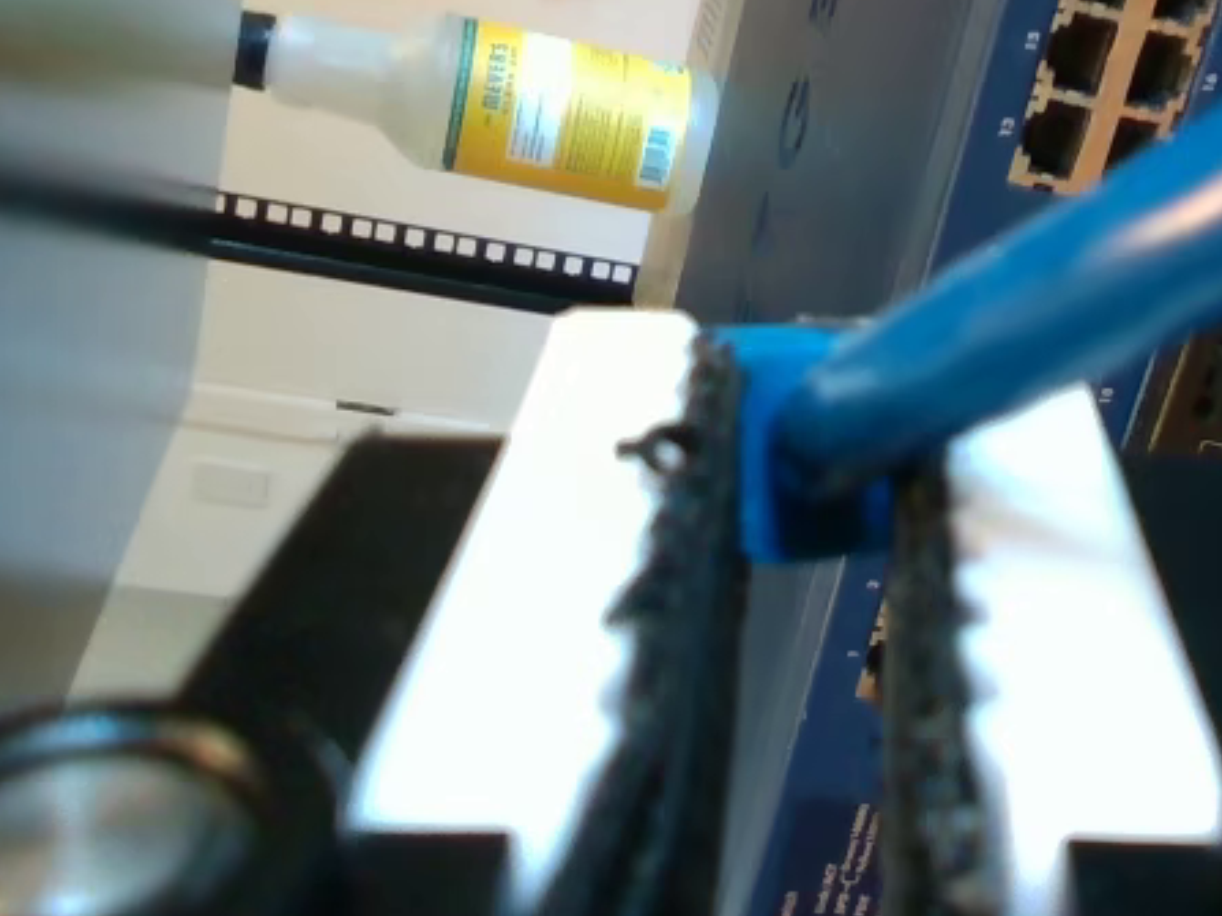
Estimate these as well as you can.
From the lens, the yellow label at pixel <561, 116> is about 70.8 cm away.
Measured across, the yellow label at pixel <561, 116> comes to 6.3 cm.
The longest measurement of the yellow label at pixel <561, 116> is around 9.5 cm.
